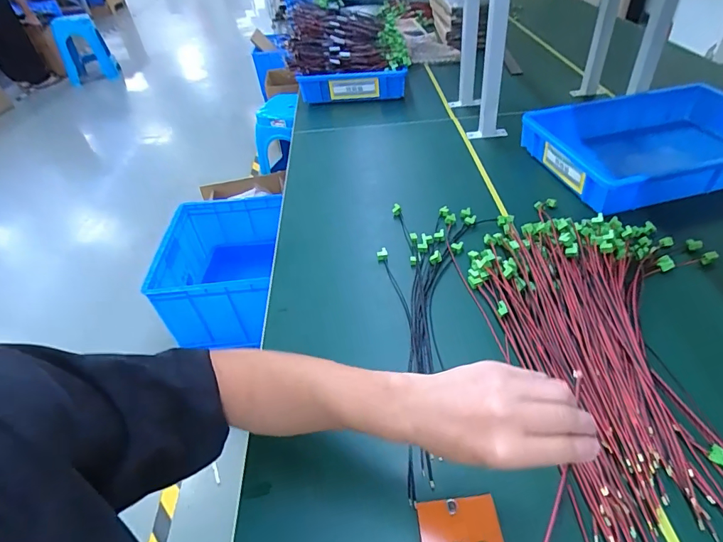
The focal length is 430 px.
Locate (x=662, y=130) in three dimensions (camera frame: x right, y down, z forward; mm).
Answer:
(665, -311, 913)

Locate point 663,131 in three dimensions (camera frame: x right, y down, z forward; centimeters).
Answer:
(66.7, -31.0, 91.4)

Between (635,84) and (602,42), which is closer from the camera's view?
(635,84)

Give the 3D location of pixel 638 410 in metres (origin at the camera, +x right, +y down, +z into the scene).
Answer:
(0.297, 0.149, 0.443)

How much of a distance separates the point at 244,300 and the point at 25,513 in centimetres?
85.1

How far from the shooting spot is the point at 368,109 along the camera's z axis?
3.737 ft

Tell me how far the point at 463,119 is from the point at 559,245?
551 mm

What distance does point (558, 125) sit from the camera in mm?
880

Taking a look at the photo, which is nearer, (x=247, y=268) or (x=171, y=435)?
(x=171, y=435)

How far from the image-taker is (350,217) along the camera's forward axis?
2.497 ft

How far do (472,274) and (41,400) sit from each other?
1.657 ft

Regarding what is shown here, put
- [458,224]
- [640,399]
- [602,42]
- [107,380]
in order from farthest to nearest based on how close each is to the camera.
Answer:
[602,42] → [458,224] → [640,399] → [107,380]

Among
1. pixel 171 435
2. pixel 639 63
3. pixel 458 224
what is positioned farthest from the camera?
pixel 639 63

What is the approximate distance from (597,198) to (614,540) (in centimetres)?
51.5

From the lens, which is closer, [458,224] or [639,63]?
[458,224]

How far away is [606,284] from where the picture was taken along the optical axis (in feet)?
1.866

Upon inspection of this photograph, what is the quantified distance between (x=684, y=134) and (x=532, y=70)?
0.510 metres

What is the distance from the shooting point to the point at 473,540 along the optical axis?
1.237ft

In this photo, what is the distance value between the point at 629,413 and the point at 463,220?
394 millimetres

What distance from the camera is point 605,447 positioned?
0.421m

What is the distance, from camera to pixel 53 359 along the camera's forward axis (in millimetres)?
311

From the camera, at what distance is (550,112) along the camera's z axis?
865mm

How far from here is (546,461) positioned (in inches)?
11.89
